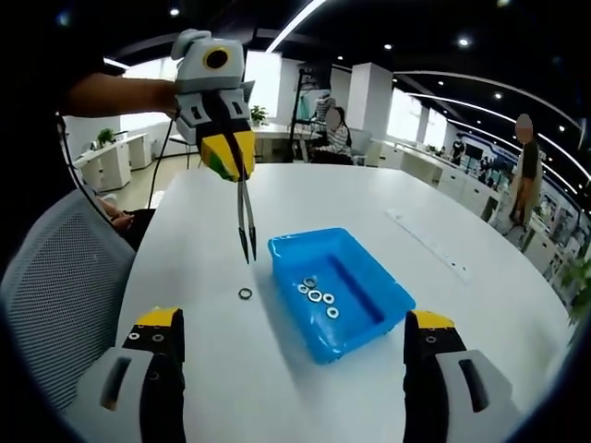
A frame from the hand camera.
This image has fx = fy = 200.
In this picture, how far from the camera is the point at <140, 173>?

268.8 cm

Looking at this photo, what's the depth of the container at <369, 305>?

23.2 cm

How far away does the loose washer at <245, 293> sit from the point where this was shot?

23.6 cm

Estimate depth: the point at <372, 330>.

15.1 cm

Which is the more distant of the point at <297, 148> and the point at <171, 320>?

The point at <297, 148>

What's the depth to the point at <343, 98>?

381.4 cm

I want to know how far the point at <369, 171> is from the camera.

87.1 cm

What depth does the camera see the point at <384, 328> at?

15.4 cm

